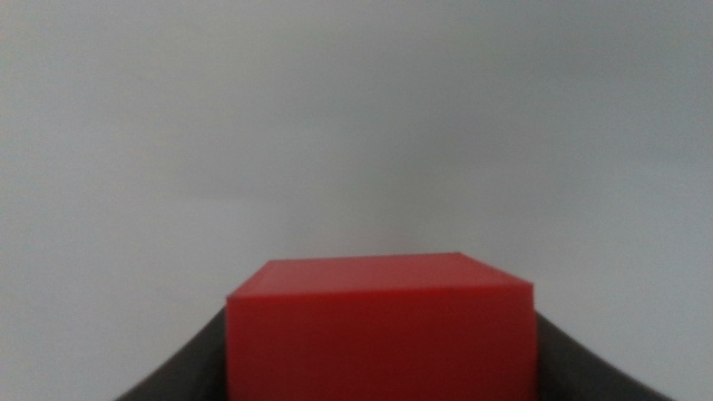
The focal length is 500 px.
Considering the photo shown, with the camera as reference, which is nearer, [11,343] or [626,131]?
[11,343]

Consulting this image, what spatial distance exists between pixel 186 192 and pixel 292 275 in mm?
71

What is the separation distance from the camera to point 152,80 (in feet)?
0.588

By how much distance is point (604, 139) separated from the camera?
19.9cm

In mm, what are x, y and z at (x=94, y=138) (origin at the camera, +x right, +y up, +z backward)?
(-90, 21, -175)

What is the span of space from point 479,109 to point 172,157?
0.376ft

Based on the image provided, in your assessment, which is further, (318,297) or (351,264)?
(351,264)

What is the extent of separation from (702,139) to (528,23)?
85 mm

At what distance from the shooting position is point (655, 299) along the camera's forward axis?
0.195 meters

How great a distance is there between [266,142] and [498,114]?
0.089m

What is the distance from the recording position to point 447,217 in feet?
0.618

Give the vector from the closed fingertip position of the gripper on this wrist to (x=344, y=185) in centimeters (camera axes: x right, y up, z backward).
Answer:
(-0.8, 3.7, -6.5)

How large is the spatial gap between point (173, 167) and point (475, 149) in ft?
0.363

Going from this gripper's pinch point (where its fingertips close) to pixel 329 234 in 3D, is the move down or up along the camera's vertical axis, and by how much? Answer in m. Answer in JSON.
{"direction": "up", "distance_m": 0.019}

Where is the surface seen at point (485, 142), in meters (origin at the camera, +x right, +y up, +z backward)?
(0.049, 0.022, -0.193)

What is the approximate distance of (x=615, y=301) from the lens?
193mm

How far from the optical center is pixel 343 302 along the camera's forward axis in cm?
9.2

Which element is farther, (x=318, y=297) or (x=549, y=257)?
(x=549, y=257)

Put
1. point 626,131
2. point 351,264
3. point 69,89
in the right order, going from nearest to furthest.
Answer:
point 351,264
point 69,89
point 626,131

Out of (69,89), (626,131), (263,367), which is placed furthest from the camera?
(626,131)

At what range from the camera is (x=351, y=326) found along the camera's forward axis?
91 mm

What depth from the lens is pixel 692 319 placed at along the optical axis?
19.6 centimetres

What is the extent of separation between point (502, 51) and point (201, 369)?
16.4 centimetres

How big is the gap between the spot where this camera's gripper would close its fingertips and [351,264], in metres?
0.037

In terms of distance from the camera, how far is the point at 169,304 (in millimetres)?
172

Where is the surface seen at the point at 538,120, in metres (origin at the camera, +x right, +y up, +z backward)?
(0.071, 0.031, -0.196)

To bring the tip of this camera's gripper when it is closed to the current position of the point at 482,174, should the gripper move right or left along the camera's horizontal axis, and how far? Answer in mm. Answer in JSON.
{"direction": "right", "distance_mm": 44}
